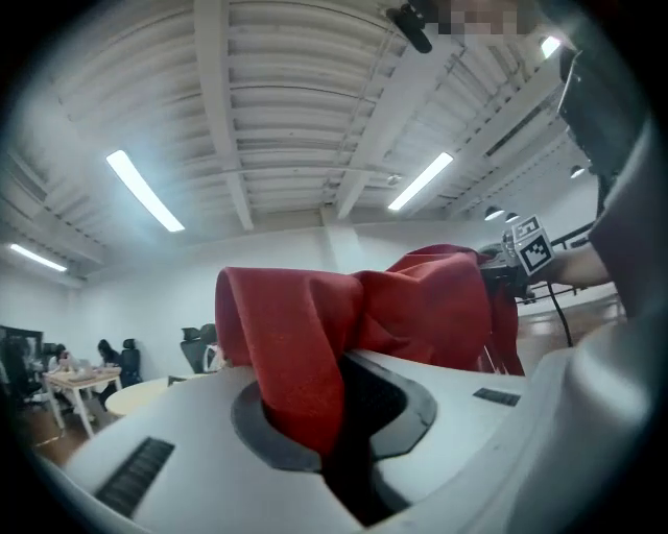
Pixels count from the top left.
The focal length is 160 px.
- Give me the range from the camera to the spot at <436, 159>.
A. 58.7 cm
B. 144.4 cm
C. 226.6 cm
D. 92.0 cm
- B. 144.4 cm
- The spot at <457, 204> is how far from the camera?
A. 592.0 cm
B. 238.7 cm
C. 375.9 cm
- C. 375.9 cm
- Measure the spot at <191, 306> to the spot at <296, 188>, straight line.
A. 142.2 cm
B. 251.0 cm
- B. 251.0 cm
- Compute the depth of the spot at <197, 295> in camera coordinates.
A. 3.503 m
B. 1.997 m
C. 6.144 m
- B. 1.997 m
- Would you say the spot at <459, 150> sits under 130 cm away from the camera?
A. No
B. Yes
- A. No
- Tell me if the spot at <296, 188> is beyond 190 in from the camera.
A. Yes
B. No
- B. No
